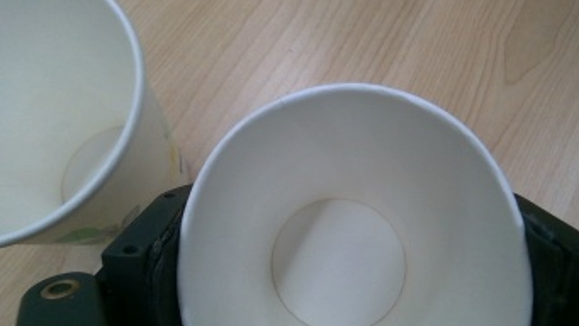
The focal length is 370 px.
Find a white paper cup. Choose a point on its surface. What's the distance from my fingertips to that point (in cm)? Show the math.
Where the fingertips would meet: pixel (330, 208), depth ≈ 11.2 cm
White paper cup: pixel (355, 282), depth ≈ 13.0 cm
Ahead = object depth - fingertip depth = 13.0 - 11.2 = 1.8 cm
Right of the fingertips ≈ 1.1 cm
Down from the fingertips ≈ 2.6 cm
Distance = √(ahead² + right² + down²) = √(1.8² + 1.1² + 2.6²) = 3.3 cm
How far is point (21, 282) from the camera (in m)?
0.150
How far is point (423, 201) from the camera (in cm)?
9.7
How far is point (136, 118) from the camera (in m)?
0.086
